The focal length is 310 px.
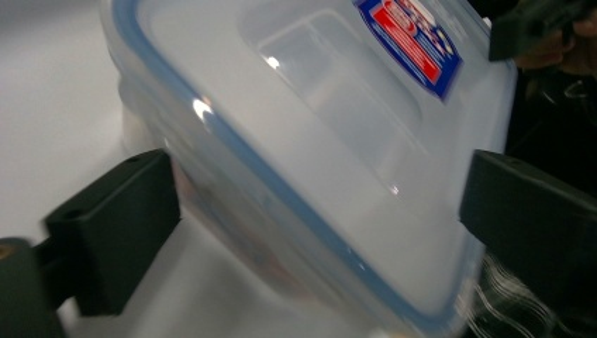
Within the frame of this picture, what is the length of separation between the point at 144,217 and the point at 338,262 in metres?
0.05

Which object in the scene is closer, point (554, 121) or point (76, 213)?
point (76, 213)

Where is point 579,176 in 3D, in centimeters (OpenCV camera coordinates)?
(30.7, 0.8, 33.1)

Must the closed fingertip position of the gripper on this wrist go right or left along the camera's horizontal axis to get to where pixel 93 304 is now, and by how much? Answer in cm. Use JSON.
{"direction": "left", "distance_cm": 5.2}

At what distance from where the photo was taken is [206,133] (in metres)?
0.08

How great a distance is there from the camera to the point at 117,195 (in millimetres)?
65

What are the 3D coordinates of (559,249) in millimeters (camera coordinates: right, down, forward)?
(57, 18, 66)

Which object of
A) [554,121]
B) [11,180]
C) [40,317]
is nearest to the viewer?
[40,317]

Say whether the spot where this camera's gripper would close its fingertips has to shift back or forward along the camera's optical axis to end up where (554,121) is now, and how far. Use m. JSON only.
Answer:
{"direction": "forward", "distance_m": 0.220}

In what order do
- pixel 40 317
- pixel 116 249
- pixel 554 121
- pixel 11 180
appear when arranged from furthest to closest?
pixel 554 121, pixel 11 180, pixel 116 249, pixel 40 317

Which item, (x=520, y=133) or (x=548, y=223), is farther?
(x=520, y=133)

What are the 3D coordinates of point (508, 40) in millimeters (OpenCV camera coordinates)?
(107, -66, 155)

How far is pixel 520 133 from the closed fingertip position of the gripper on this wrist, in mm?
346

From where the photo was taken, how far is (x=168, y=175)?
0.09m

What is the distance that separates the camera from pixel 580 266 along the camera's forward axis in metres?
0.06

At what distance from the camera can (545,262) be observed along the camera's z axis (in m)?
0.07

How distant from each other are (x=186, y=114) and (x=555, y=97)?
0.40 meters

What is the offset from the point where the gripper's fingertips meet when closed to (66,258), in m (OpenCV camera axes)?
(-0.055, 0.015, -0.053)

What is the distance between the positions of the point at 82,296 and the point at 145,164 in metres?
0.03

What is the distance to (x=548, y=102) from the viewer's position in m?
0.33

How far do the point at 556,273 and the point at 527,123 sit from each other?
354 mm

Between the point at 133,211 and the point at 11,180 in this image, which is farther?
the point at 11,180

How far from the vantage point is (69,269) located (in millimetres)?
60

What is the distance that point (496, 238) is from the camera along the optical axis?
0.270 ft

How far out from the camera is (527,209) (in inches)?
2.88
